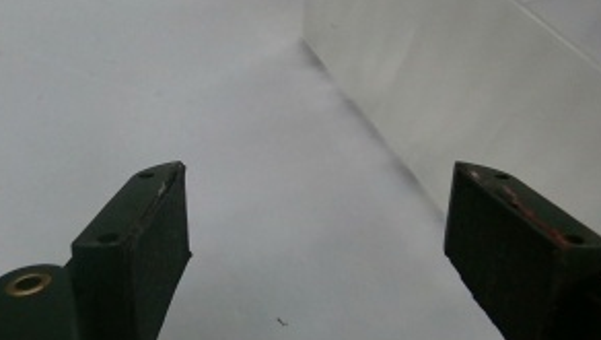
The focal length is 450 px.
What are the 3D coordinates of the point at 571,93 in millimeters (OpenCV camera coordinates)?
(70, -20, 119)

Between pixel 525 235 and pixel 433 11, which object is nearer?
pixel 525 235

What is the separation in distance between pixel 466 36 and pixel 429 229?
8.0 centimetres

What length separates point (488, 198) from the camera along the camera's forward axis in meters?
0.089

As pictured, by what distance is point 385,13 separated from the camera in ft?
0.573

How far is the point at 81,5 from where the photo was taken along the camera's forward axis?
245mm

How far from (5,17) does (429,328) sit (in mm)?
257

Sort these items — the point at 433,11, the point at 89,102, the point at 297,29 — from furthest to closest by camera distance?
the point at 297,29 → the point at 89,102 → the point at 433,11

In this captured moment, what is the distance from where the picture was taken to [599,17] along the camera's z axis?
0.747 feet

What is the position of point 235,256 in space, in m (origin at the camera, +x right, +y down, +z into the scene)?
(-0.025, 0.033, 0.167)

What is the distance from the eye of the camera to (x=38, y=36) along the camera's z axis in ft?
0.736

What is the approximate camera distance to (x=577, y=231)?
7.5 centimetres

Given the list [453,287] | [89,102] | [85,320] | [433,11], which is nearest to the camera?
[85,320]

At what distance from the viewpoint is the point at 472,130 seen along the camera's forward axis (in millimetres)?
156

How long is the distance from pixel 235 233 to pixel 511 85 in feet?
0.353

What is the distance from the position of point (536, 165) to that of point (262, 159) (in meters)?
0.106

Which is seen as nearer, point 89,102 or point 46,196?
point 46,196

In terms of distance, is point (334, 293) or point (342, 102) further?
point (342, 102)

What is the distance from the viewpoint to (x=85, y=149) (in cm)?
18.5

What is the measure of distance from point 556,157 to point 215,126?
136 mm

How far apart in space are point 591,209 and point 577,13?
14.0 cm

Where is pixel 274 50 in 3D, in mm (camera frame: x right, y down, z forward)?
(-14, -66, 244)

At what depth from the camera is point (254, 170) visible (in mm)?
192
